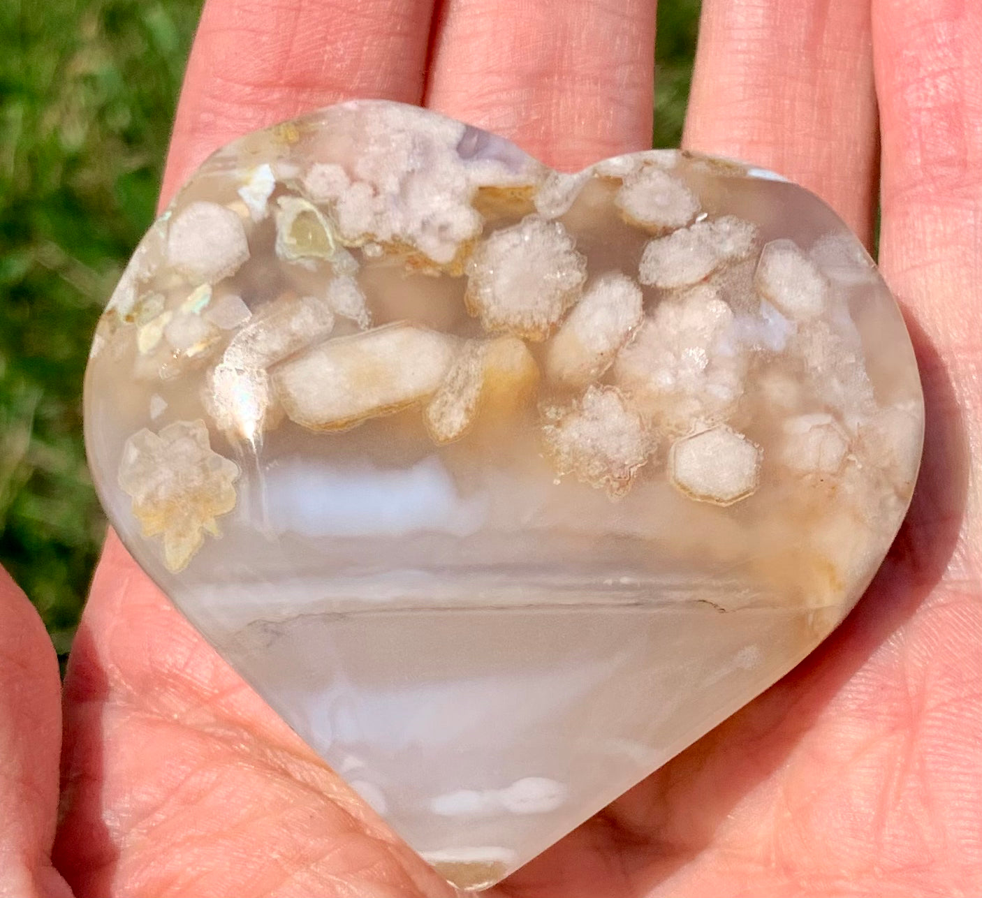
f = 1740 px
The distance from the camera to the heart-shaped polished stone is 14.4 centimeters.
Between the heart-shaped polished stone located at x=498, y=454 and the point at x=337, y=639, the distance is 2.0 centimeters.
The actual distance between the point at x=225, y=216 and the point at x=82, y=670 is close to 4.9 centimeters.
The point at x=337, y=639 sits 14.4 centimeters from the camera.
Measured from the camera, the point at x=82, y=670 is 16.8 centimeters away.
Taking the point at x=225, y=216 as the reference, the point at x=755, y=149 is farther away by 3.4 centimeters.
